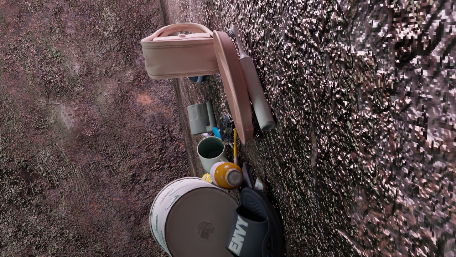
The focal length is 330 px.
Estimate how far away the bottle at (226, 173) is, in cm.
82.9
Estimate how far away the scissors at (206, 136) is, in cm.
123.6
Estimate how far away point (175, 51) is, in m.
0.795
